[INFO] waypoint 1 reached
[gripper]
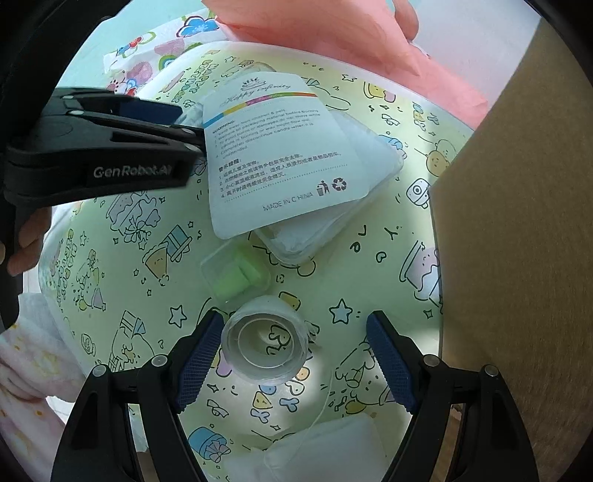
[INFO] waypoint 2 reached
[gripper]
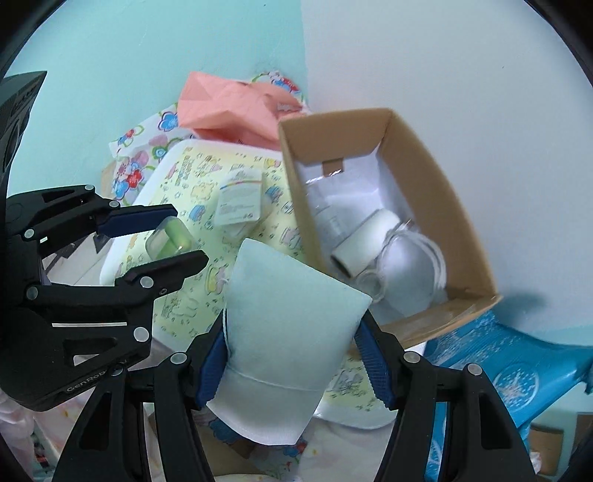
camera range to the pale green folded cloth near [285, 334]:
9.8 centimeters
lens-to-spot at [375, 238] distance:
28.9 centimeters
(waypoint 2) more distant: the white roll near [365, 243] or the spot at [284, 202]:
the spot at [284, 202]
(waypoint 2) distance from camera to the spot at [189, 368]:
6.8 centimeters
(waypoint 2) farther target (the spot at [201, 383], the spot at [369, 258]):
the spot at [369, 258]
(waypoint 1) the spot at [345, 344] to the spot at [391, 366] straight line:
3.7 centimeters
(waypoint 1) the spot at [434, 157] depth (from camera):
13.5 centimeters
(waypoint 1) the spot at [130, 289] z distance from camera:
11.5 centimeters
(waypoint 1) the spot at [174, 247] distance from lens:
12.2 centimeters
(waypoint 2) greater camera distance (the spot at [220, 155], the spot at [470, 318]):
the spot at [220, 155]
